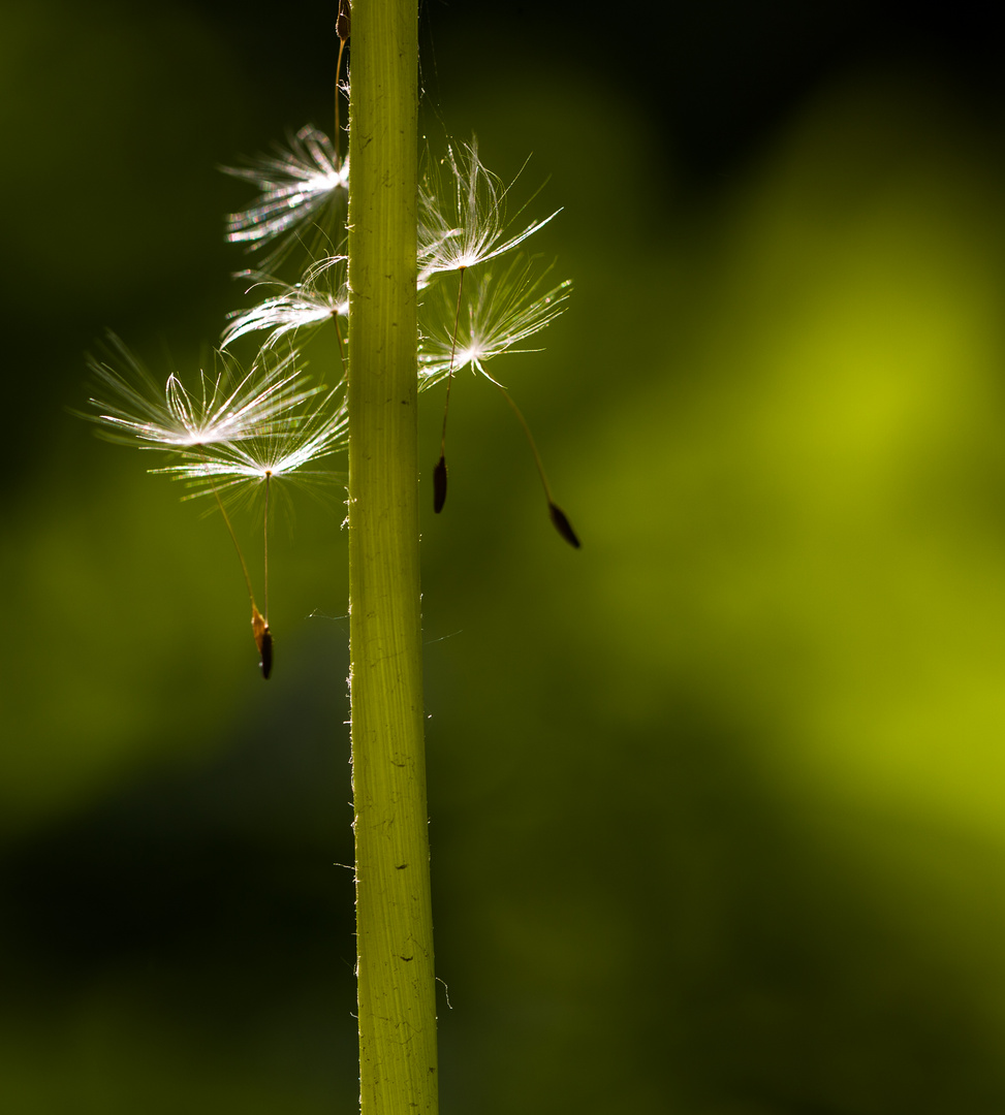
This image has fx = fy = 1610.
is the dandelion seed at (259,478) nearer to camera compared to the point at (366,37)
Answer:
No.
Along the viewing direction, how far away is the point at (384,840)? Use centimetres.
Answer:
8.0 cm.
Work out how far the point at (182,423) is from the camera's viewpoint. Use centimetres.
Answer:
10.3 cm.
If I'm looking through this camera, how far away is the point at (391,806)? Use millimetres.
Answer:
80 mm.
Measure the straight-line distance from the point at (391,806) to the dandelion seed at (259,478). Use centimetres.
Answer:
3.2 cm.
